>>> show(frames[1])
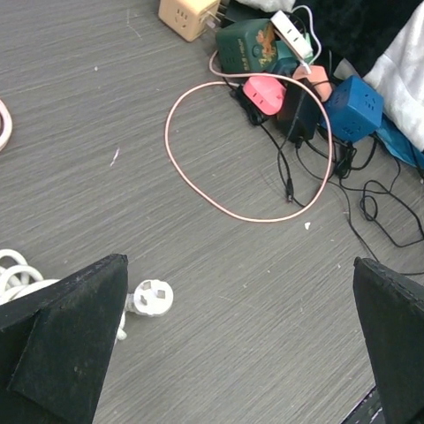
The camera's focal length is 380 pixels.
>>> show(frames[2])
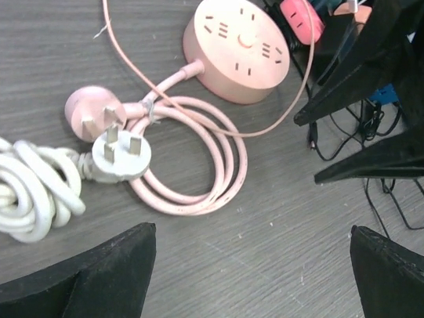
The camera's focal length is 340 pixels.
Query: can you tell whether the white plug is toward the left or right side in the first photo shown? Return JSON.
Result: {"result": "right"}
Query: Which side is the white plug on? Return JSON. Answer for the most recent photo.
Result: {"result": "left"}
